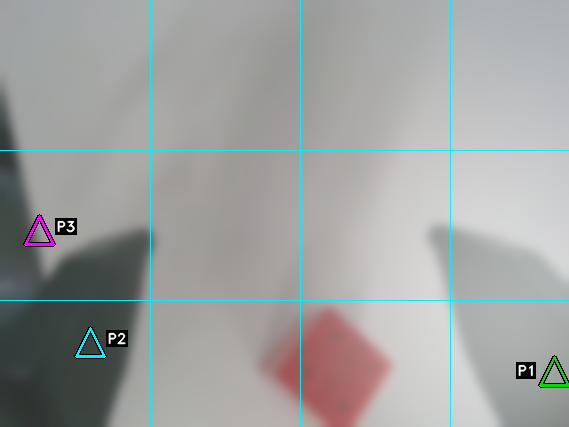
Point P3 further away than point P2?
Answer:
Yes.
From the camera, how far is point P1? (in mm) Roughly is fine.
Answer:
About 63 millimetres.
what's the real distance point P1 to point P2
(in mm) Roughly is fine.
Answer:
About 74 millimetres.
